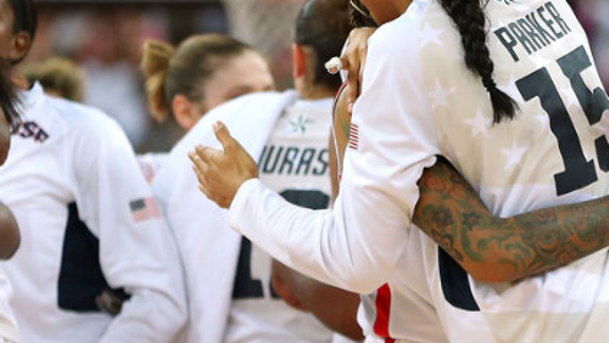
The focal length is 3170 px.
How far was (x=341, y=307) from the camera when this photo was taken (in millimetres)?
7887

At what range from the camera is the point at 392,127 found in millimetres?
5889

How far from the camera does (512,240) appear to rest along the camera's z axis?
579cm

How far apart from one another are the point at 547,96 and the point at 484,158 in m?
0.18

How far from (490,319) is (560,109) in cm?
42

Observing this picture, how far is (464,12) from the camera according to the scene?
5.98 m

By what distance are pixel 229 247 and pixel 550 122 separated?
9.75 ft

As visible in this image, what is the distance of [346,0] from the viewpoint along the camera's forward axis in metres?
8.51

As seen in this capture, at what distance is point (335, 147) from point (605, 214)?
39.7 inches

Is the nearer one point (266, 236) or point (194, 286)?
point (266, 236)

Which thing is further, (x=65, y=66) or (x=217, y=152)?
(x=65, y=66)

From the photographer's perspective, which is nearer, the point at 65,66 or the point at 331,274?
the point at 331,274

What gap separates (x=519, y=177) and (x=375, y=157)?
274 millimetres

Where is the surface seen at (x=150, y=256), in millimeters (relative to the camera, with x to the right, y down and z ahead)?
(-428, 235, 8805)

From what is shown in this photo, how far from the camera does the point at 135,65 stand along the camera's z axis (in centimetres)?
2239

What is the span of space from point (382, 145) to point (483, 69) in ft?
0.77

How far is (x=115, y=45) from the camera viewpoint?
22.6 m

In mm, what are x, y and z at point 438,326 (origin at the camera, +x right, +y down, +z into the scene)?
(273, 316, 6482)

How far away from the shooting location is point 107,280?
901 cm

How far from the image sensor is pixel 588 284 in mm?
5873

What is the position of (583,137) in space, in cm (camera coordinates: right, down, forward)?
(53, -7, 605)
